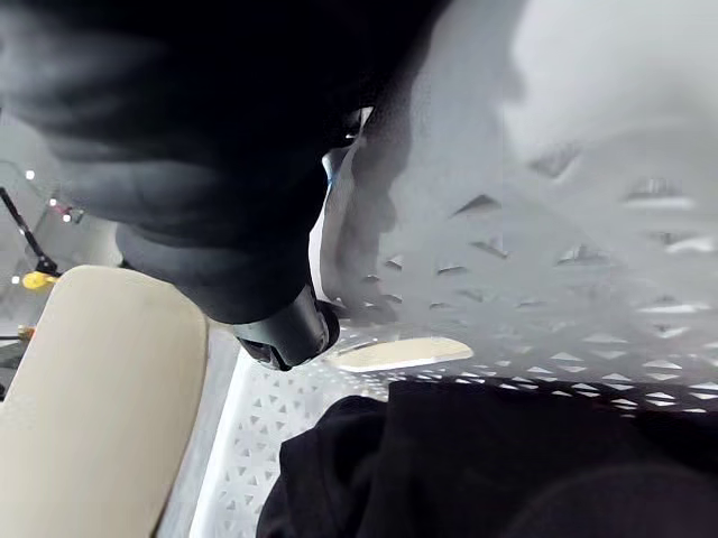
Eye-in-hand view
How far does pixel (358, 192) lie from the point of view of this shot? Answer: about 66mm
How far does pixel (668, 358) lie from the point of view of this shot? Answer: about 75mm
How far does pixel (436, 53) lie from the point of view of this shot? Answer: about 42mm
How far does pixel (468, 71) lie from the point of view of this shot? Answer: about 42mm
How far does pixel (441, 364) lie from the point of view of this shot? Answer: about 117mm
